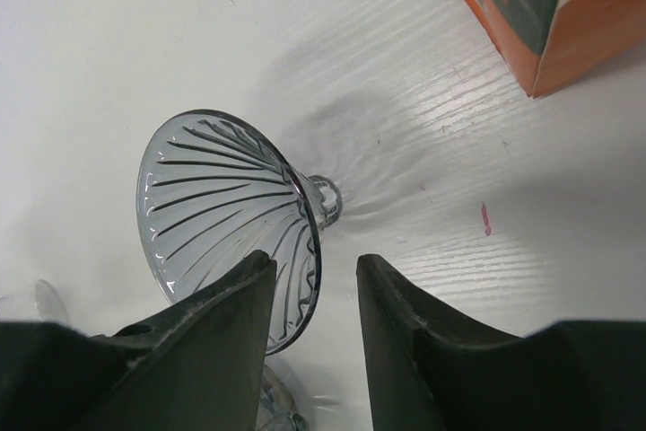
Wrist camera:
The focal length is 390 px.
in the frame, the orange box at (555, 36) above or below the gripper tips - above
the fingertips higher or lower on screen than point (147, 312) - higher
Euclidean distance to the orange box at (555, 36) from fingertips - 4 in
